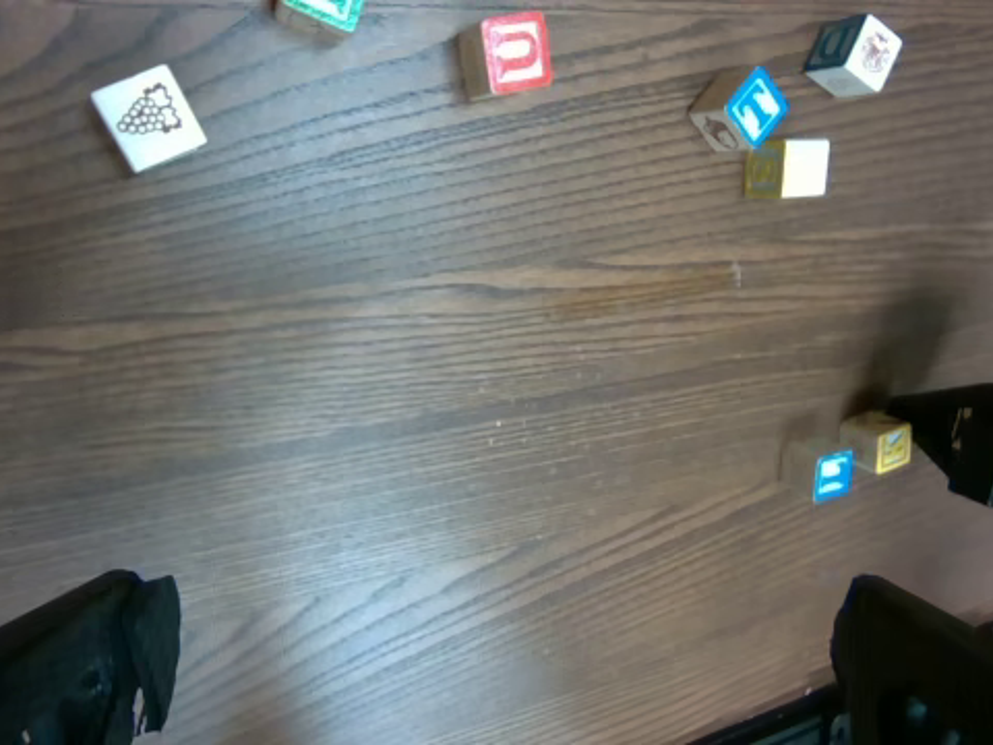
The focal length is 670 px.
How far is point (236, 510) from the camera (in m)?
0.33
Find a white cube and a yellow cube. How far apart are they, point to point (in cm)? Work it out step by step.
White cube: pixel (855, 52), depth ≈ 35.2 cm
Yellow cube: pixel (874, 433), depth ≈ 44.5 cm
Gap across the image ≈ 21.9 cm
Depth gap = 44.5 - 35.2 = 9.3 cm
Total distance = √(gap across the image² + depth gap²) = √(21.9² + 9.3²) = 23.8 cm
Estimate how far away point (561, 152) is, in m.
0.34
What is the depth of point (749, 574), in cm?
47.7
